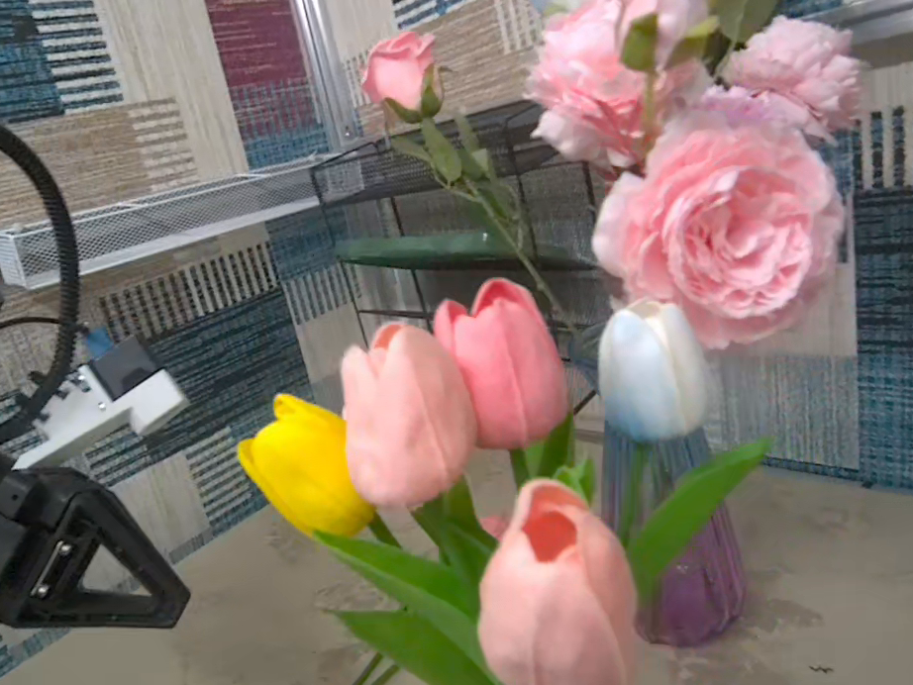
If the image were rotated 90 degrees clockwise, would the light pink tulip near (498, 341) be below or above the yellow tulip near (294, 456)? below
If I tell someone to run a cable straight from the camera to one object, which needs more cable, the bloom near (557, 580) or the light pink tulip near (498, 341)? the light pink tulip
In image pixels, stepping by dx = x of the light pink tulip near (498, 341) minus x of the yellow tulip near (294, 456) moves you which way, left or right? right
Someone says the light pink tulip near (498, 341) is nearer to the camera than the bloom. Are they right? no
